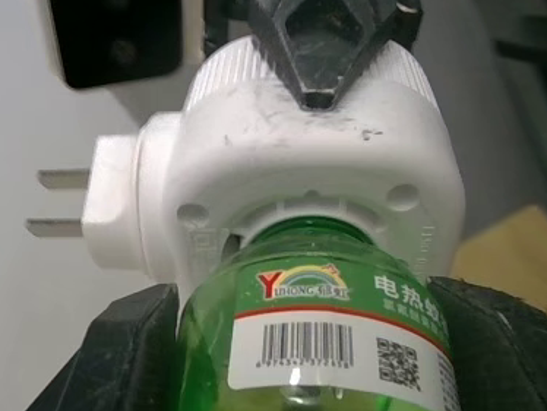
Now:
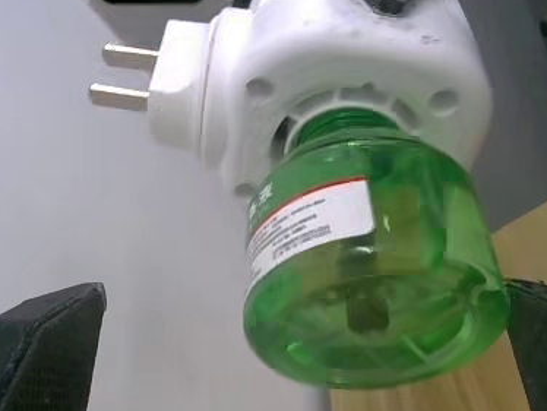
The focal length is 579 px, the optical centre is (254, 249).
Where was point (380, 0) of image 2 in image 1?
moved
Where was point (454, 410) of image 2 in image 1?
out of view
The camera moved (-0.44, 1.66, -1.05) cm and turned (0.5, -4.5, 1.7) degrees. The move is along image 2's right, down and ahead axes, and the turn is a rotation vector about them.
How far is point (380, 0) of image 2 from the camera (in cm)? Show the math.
Same point in image 1: it moved, so can't triangulate
Depth by eye: about 10.3 cm
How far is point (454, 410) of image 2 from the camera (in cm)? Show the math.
Same point in image 1: out of view, so can't triangulate
Depth by eye: about 44.3 cm
